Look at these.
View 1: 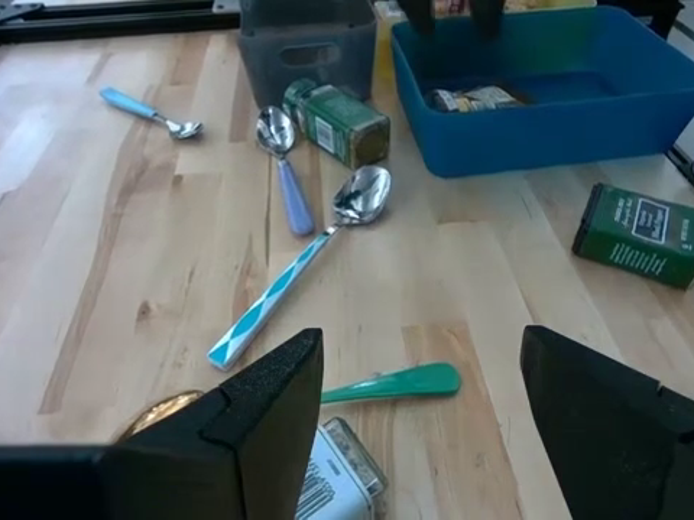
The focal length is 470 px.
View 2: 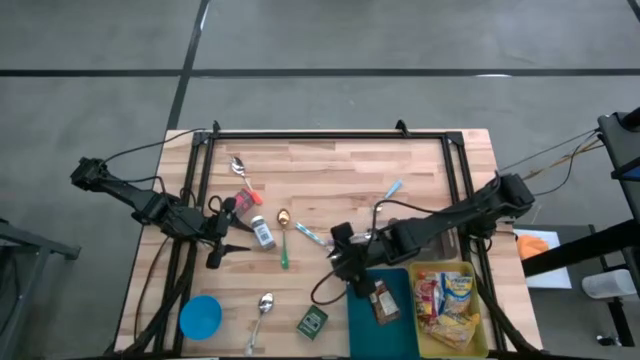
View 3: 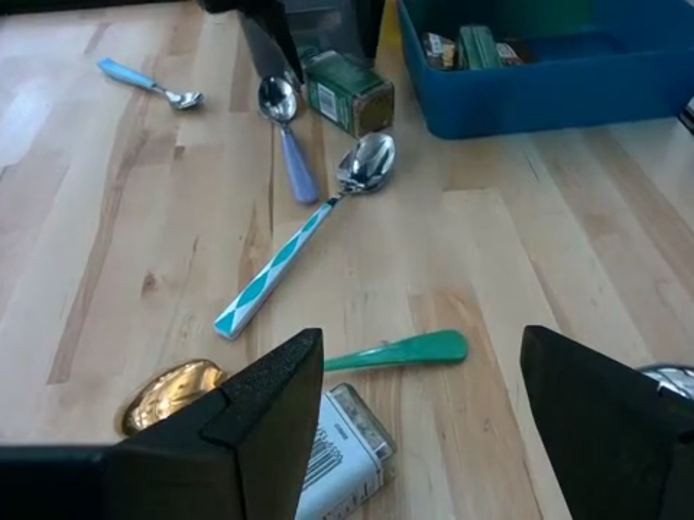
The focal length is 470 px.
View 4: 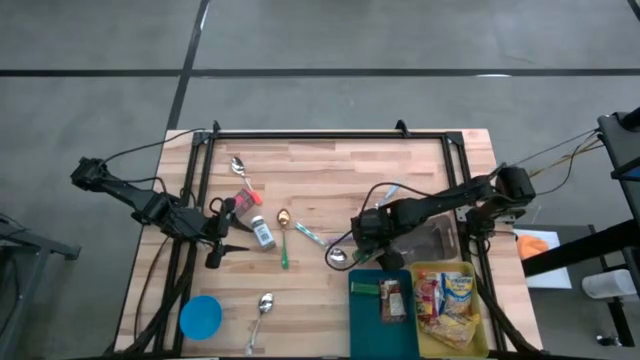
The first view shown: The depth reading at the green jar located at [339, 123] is 404 mm.
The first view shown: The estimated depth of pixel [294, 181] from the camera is 406 mm.
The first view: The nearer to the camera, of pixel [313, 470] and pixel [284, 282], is pixel [313, 470].
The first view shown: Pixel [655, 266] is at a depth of 307 mm.
